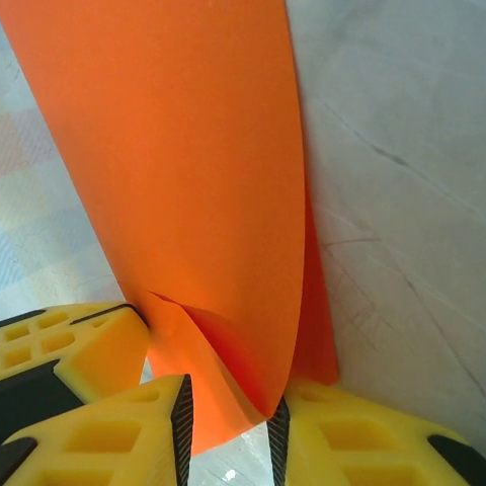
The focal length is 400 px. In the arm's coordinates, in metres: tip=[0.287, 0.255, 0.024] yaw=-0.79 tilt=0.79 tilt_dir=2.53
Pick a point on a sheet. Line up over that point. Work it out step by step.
Sheet: pixel (177, 172)
Where the gripper would land: (259, 367)
Error right in the image: about -0.028 m
Error up in the image: about 0.044 m
Image right, in the arm's axes = (cos(yaw), sin(yaw)) = (cos(-0.79), sin(-0.79)) = (0.704, -0.710)
Image up, in the arm's axes = (-sin(yaw), cos(yaw)) = (0.710, 0.704)
Move = error right * image right + error up * image up = -0.028 * (0.704, -0.710) + 0.044 * (0.710, 0.704) = (0.012, 0.051) m
Goal = tip + move = (0.287, 0.255) + (0.012, 0.051) = (0.299, 0.306) m
Length of the move = sqrt(0.012^2 + 0.051^2) = 0.052 m
Lined up already (within 0.02 m)? 0.052 >= 0.02, so no
